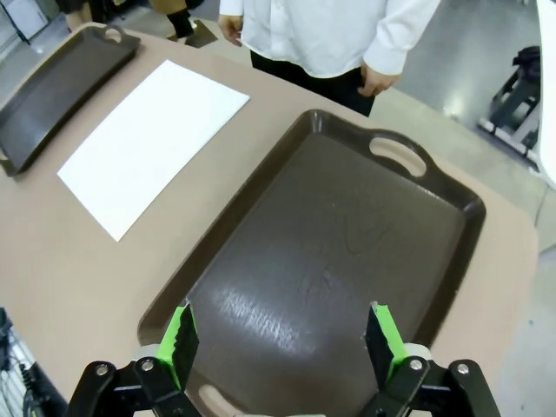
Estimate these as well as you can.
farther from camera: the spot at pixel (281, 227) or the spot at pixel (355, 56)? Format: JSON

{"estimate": "spot at pixel (355, 56)"}

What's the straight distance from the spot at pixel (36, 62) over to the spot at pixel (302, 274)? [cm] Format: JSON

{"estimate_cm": 330.8}

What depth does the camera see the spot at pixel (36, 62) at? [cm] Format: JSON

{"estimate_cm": 207.8}

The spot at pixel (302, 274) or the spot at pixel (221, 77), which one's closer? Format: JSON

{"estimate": "spot at pixel (302, 274)"}

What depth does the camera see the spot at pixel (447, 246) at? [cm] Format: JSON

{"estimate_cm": 36.4}

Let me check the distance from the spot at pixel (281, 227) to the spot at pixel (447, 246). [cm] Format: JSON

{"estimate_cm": 21.7}

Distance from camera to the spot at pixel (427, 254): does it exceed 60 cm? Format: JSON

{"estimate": false}

